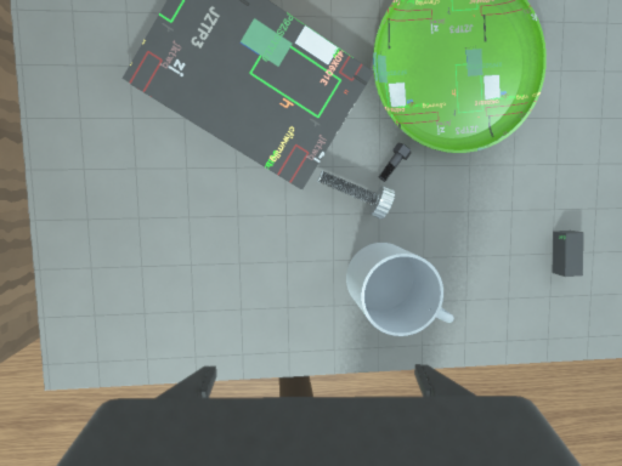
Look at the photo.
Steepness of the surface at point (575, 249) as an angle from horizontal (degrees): 0 deg
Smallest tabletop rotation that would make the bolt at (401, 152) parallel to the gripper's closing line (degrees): 53 deg
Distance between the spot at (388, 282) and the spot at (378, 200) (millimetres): 110 millimeters
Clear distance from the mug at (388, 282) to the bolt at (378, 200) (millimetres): 31 millimeters
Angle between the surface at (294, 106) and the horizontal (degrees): 0 deg
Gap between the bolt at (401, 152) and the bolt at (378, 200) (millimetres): 7 millimeters
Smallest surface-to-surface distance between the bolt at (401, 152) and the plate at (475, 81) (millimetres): 11 millimeters
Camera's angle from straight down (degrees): 8 deg
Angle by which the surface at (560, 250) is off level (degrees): 87 deg
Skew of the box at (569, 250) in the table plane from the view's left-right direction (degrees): 87 deg
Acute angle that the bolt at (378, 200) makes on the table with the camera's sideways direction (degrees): 23 deg
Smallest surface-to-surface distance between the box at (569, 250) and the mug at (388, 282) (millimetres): 166 millimeters
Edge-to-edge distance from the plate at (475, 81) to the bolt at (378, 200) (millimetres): 64 millimeters
